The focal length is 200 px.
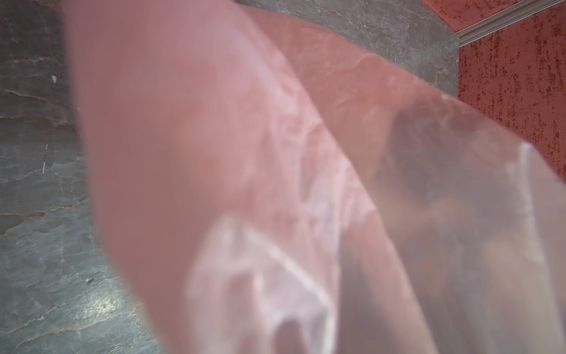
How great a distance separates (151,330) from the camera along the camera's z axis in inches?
8.68

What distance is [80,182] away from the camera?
193 millimetres

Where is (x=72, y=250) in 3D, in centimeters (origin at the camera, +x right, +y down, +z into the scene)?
(-19.9, 6.7, 19.0)

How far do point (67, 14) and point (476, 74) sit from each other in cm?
95.9

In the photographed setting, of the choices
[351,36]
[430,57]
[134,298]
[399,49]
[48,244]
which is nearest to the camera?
[48,244]

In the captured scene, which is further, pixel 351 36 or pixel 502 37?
pixel 502 37

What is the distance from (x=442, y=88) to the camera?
0.569 metres

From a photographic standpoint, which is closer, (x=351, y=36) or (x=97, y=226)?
(x=97, y=226)

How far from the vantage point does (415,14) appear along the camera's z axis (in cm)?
49.6

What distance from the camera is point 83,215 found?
194 millimetres

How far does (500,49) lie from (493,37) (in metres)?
0.045

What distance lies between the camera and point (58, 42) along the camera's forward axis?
18.6 centimetres

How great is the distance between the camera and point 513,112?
0.567 m

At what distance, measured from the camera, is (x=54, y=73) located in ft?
0.605

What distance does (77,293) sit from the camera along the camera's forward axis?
0.192 m

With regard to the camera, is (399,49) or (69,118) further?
(399,49)

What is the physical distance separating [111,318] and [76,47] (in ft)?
0.828

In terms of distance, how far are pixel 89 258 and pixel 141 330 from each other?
0.091 metres

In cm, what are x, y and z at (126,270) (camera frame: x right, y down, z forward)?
(-15.1, 8.7, 19.4)

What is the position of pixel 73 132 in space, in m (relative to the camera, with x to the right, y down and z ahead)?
(-0.199, -0.039, 0.191)

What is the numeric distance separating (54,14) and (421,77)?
66.3 centimetres

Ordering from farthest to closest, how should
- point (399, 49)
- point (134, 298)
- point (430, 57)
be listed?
point (430, 57) > point (399, 49) > point (134, 298)
